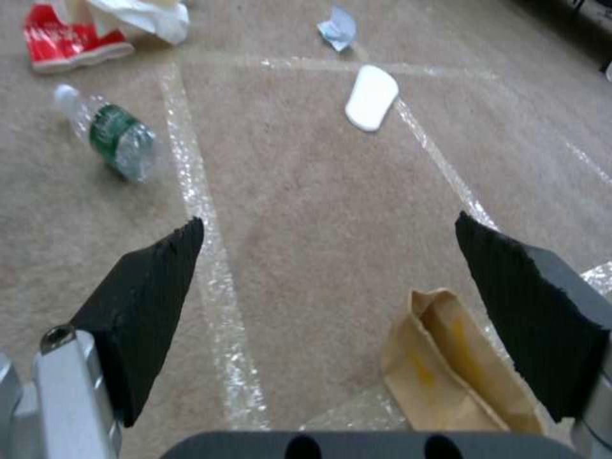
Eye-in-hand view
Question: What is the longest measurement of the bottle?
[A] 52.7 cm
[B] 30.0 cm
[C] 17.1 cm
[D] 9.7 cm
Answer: C

